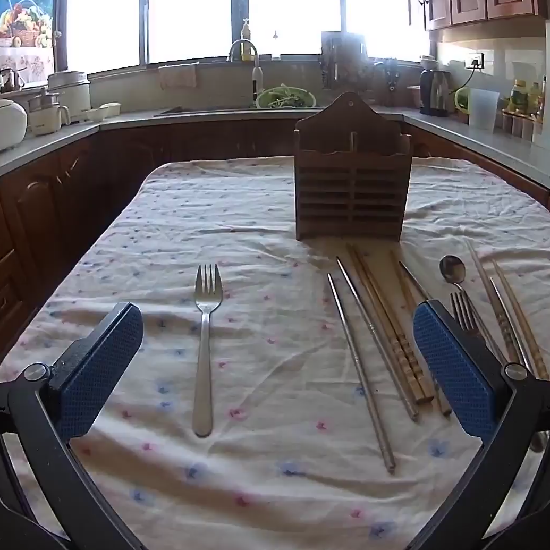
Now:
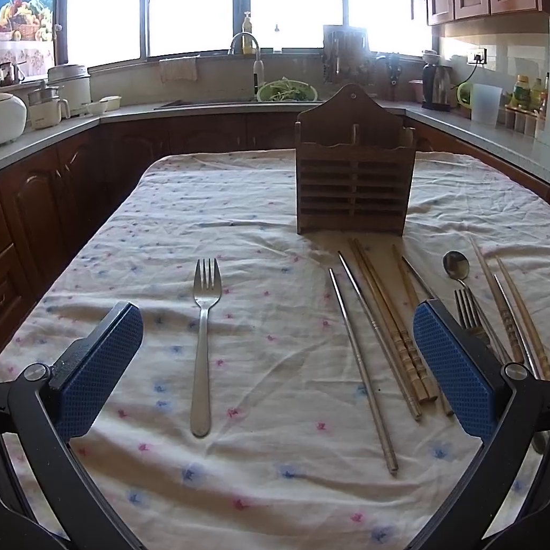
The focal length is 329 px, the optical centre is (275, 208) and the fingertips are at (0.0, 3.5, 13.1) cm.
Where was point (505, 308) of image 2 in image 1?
[501, 311]
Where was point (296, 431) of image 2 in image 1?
[297, 430]
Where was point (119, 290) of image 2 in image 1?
[122, 295]
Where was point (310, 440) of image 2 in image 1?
[311, 439]
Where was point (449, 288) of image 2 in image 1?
[446, 291]
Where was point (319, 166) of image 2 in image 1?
[318, 173]
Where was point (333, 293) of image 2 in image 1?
[331, 297]
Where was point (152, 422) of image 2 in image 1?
[155, 422]
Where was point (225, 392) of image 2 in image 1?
[227, 393]
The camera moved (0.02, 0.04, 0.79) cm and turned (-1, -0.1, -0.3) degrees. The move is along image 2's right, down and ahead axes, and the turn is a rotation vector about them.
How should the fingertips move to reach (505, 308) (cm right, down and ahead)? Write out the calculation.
In image 1: (501, 311)
Lens distortion: too large to triangulate
Depth by eye ≈ 25.7 cm
Right of the camera ≈ 22.9 cm
Down from the camera ≈ 10.0 cm
From the fingertips = (right, down, depth) - fingertips = (22.9, 10.0, 25.7) - (0.0, 3.5, 13.1) = (22.9, 6.5, 12.6) cm
If I closed now, would that point be between the fingertips? no
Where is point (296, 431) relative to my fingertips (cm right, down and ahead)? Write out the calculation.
In image 1: (297, 430)
Lens distortion: too large to triangulate
Depth by eye ≈ 17.2 cm
Right of the camera ≈ 1.3 cm
Down from the camera ≈ 14.0 cm
From the fingertips = (right, down, depth) - fingertips = (1.3, 14.0, 17.2) - (0.0, 3.5, 13.1) = (1.3, 10.5, 4.1) cm
If I closed now, would that point be between the fingertips? no
